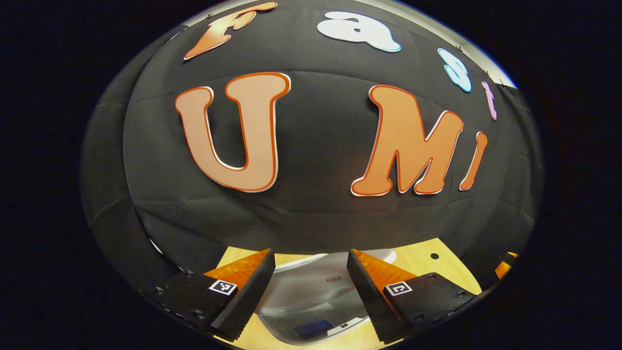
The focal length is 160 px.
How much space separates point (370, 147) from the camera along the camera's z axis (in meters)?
0.376

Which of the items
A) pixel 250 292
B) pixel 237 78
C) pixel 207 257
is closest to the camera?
pixel 250 292

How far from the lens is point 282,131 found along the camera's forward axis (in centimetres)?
34.7

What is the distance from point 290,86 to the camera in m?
0.292

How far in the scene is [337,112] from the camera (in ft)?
1.085

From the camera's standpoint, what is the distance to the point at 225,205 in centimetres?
46.7

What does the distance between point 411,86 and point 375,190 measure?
0.378 meters

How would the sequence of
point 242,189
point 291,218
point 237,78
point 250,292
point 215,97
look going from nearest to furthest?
1. point 250,292
2. point 237,78
3. point 215,97
4. point 242,189
5. point 291,218

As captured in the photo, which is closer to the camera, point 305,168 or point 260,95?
point 260,95

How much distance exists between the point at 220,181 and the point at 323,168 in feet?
1.006

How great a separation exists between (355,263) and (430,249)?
93.8 cm

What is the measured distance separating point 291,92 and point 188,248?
2.793 ft

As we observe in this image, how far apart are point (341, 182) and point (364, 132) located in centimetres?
16.6

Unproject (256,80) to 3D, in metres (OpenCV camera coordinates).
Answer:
(-0.112, -0.237, 0.250)

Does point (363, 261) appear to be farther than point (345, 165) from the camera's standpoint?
No

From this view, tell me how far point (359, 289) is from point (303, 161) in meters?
0.338

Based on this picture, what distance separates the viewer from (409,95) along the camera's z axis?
0.981ft

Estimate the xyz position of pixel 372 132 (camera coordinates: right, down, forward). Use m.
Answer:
(0.158, -0.138, 0.356)

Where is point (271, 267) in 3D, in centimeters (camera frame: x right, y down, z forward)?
(-4.1, 10.4, 13.6)

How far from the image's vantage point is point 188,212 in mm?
451

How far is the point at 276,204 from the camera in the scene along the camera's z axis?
18.15 inches

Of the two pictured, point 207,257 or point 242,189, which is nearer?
point 242,189

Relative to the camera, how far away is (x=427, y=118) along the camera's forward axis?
13.06 inches
